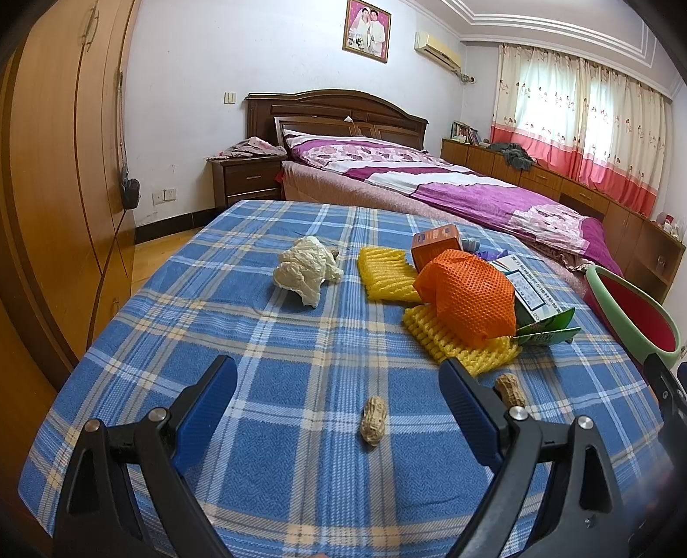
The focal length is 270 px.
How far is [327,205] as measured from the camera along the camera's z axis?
0.472 meters

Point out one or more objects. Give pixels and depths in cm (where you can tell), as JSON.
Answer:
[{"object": "wardrobe", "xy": [51, 171]}, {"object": "orange box", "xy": [434, 245], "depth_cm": 24.4}, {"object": "blue plaid table", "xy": [265, 345], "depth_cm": 17.8}, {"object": "crumpled white tissue", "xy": [306, 271], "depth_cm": 21.3}, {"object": "orange foam net", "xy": [469, 297]}]

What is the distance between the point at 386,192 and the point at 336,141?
100.3 cm

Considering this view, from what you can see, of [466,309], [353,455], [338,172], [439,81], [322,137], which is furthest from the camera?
[439,81]

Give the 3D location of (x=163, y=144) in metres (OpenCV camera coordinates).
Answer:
(-1.208, -0.916, 1.335)

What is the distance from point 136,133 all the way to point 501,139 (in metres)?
3.790

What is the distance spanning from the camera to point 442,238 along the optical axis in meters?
0.242

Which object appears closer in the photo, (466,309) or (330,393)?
(330,393)

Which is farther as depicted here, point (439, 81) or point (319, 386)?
point (439, 81)

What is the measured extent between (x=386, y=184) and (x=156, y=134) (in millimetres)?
1542

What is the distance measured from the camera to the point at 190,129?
4.609 ft

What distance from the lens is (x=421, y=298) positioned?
0.223m

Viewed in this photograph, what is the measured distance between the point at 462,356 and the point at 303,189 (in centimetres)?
149.4

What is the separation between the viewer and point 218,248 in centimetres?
29.5

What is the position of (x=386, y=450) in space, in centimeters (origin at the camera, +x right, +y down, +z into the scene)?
(2.3, 9.1, 11.9)

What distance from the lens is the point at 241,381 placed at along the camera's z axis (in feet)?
0.489

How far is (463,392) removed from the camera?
82 mm

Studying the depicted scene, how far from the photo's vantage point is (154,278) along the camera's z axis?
22.8 cm
